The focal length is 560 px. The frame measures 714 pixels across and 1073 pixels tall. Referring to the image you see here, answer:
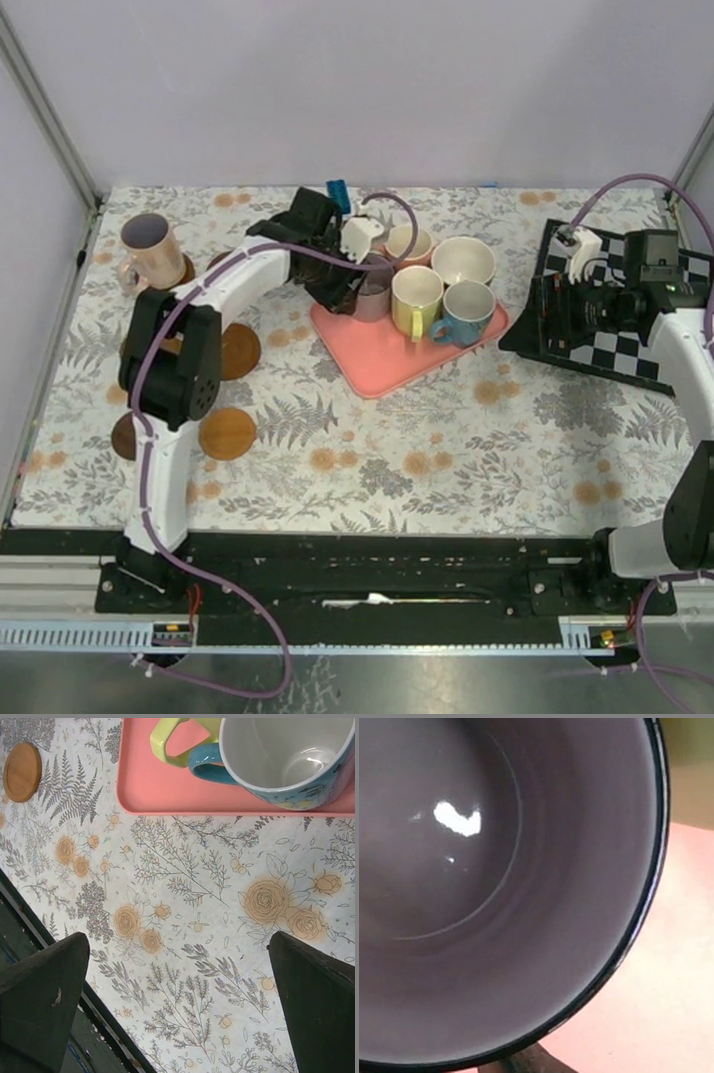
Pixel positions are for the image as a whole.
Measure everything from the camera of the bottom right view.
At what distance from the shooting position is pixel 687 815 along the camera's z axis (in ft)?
0.45

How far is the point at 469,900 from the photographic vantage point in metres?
0.11

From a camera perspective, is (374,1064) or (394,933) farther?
(394,933)

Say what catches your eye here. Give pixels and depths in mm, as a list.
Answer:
- mauve mug (403, 828): 108 mm

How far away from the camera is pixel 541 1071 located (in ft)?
0.31

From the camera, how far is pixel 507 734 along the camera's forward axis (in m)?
0.11

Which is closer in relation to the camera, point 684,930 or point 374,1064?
point 374,1064

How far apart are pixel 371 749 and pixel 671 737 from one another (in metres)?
0.06

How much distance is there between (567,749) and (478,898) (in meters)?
0.03

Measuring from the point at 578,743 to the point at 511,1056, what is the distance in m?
0.06

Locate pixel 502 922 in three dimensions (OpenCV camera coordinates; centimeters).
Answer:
(-0.7, 0.5, 10.9)

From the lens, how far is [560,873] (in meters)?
0.10

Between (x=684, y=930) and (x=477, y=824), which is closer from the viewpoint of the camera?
(x=477, y=824)

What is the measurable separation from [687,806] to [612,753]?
0.04 metres

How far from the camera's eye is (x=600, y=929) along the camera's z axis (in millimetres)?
94

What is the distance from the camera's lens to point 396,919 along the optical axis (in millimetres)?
110

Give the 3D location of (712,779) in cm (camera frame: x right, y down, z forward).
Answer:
(3.1, -2.0, 11.2)

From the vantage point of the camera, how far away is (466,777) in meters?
0.11
